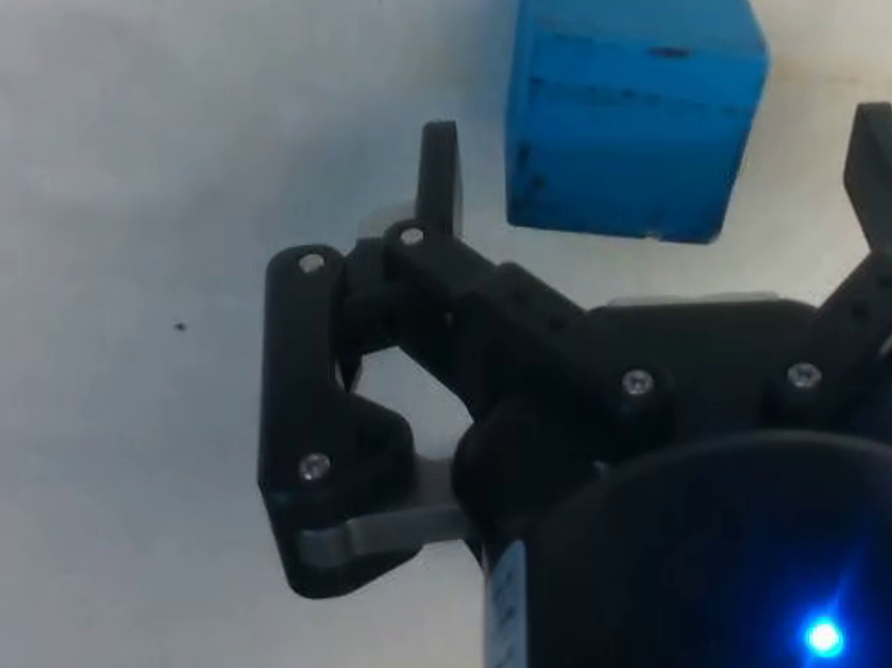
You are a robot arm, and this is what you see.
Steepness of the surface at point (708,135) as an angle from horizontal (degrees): 1°
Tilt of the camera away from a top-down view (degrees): 40°
